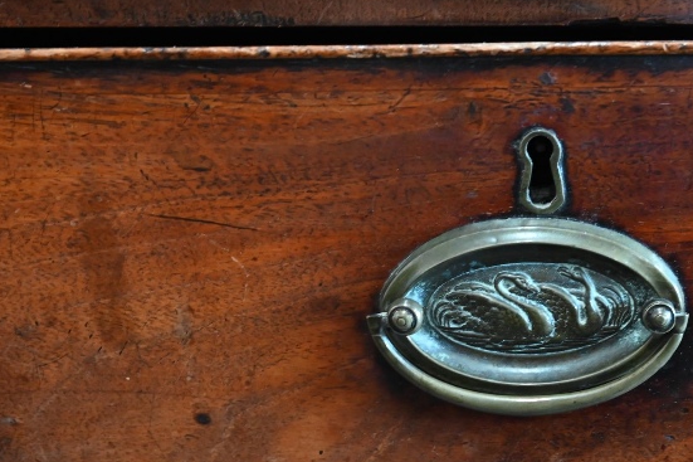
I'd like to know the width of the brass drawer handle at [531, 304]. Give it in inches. 3 inches
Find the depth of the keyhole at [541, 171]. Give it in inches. 13 inches
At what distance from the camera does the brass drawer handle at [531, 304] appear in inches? 12 inches
